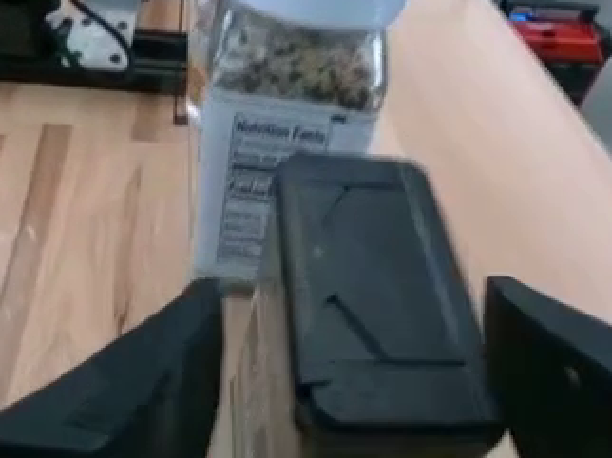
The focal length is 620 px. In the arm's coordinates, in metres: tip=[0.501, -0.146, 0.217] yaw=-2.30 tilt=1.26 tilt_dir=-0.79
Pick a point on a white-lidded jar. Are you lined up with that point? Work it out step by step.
White-lidded jar: pixel (287, 67)
Spot straight below the gripper: (360, 306)
Gap right in the image: about -0.018 m
Gap up in the image: about 0.053 m
Image right, in the arm's axes = (cos(yaw), sin(yaw)) = (cos(-2.30), sin(-2.30)) = (-0.666, -0.746)
Image up, in the arm's axes = (-sin(yaw), cos(yaw)) = (0.746, -0.666)
Move = gap right * image right + gap up * image up = -0.018 * (-0.666, -0.746) + 0.053 * (0.746, -0.666) = (0.052, -0.022) m
Target = tip + move = (0.501, -0.146) + (0.052, -0.022) = (0.553, -0.168) m
Length of the move = sqrt(0.052^2 + (-0.022)^2) = 0.056 m
Lined up (within 0.02 m)? 0.056 >= 0.02, so no
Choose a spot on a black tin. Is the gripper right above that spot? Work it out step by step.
Black tin: pixel (373, 305)
Spot straight below the gripper: (360, 306)
Gap right in the image: about -0.002 m
Gap up in the image: about -0.010 m
Image right, in the arm's axes = (cos(yaw), sin(yaw)) = (cos(-2.30), sin(-2.30)) = (-0.666, -0.746)
Image up, in the arm's axes = (-sin(yaw), cos(yaw)) = (0.746, -0.666)
Move = gap right * image right + gap up * image up = -0.002 * (-0.666, -0.746) + (-0.010) * (0.746, -0.666) = (-0.006, 0.008) m
Target = tip + move = (0.501, -0.146) + (-0.006, 0.008) = (0.495, -0.138) m
Length of the move = sqrt((-0.006)^2 + 0.008^2) = 0.010 m
Lined up (within 0.02 m)? 0.010 < 0.02, so yes
